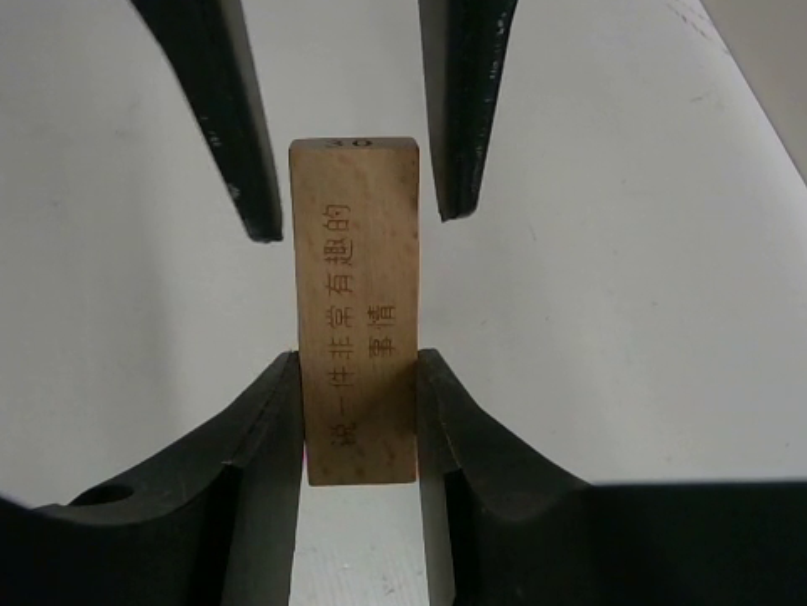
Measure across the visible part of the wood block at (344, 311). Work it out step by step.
Physical size ≈ 2.4 cm
Opposite edges: (299, 311), (416, 311)
Apparent size = 416 - 299 = 117 px
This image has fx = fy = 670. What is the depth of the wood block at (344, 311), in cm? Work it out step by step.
Depth = focal length · physical size / apparent size = 670 · 2.4 / 117 = 13.7 cm
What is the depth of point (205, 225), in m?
0.41
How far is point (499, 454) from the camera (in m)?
0.09
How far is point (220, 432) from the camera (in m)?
0.10
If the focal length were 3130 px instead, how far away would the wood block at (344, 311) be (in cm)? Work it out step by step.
Depth = focal length · physical size / apparent size = 3130 · 2.4 / 117 = 64.2 cm
